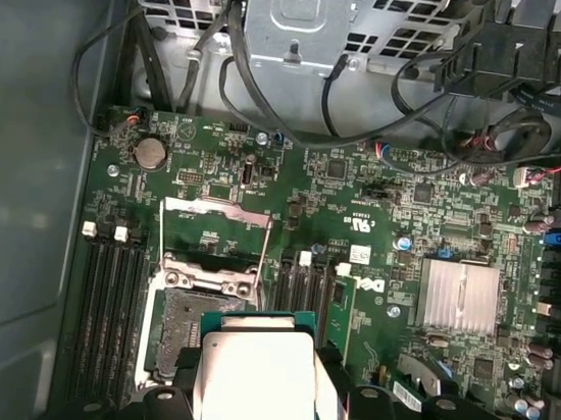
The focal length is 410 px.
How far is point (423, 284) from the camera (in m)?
0.256
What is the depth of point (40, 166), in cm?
21.3
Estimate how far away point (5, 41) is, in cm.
16.8
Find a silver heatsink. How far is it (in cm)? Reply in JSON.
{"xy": [458, 294], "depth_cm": 24.9}
